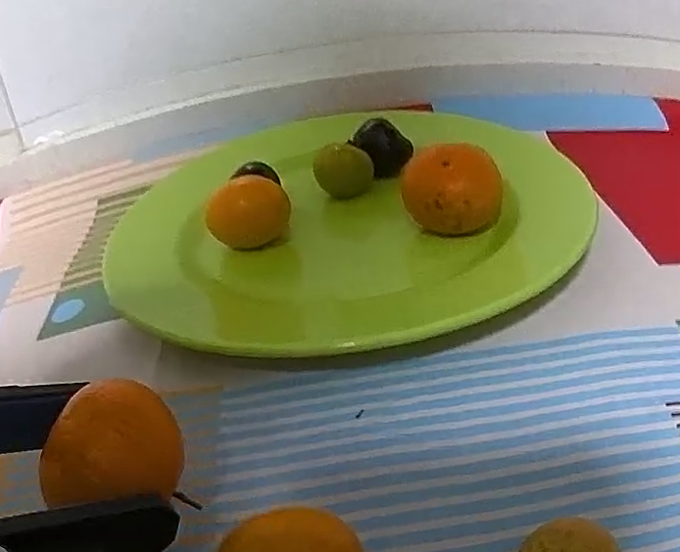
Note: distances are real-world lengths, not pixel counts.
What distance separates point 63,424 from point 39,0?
1.057 ft

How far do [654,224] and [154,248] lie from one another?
0.232 metres

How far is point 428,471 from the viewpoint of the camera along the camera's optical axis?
0.162 meters

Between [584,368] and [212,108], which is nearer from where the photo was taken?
[584,368]

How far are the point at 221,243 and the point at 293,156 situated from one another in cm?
8.3

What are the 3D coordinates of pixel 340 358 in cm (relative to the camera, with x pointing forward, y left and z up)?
(20.7, 0.0, -2.9)

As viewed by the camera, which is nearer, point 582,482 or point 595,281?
point 582,482

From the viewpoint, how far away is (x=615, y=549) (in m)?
0.112

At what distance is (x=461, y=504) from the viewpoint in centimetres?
15.1

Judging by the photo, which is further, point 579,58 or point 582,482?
point 579,58

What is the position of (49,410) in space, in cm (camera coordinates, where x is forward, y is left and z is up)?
(14.6, 7.8, -3.1)

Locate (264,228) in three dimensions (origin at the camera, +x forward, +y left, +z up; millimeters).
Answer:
(259, 32, 21)

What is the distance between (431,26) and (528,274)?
23.3 centimetres

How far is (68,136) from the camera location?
0.382 meters

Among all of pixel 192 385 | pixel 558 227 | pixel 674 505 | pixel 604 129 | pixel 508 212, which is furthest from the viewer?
pixel 604 129

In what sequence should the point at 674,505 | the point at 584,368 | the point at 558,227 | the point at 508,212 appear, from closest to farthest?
the point at 674,505 < the point at 584,368 < the point at 558,227 < the point at 508,212

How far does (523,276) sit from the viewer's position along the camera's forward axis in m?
0.205

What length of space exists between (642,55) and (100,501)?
0.421 m

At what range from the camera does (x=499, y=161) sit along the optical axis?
0.296m

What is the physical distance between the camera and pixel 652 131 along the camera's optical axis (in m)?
0.351

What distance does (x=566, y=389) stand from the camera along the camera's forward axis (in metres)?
0.181

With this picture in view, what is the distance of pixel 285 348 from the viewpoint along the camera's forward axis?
0.613ft

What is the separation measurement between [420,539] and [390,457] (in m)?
0.029
